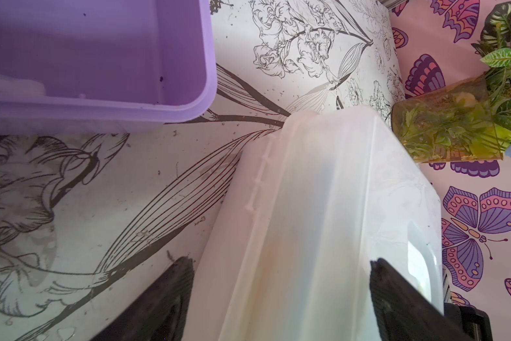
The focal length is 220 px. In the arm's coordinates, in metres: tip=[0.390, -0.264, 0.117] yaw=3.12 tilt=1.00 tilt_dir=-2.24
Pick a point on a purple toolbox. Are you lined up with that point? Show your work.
Purple toolbox: pixel (93, 32)
Going straight down, the gripper lands at: (189, 244)
Error right in the image ≈ -0.081 m
Error up in the image ≈ 0.131 m
Image right, in the arm's axes = (cos(yaw), sin(yaw)) = (cos(3.12), sin(3.12)) = (-1.000, 0.022)
Image up, in the arm's axes = (-sin(yaw), cos(yaw)) = (-0.022, -1.000)
Move = error right · image right + error up · image up = -0.081 · (-1.000, 0.022) + 0.131 · (-0.022, -1.000) = (0.078, -0.133) m
Goal = tip + move = (0.390, -0.264) + (0.078, -0.133) = (0.468, -0.397) m
Length of the move = √(0.078² + (-0.133)²) = 0.154 m
Lined up (within 0.02 m)? 0.154 ≥ 0.02, so no
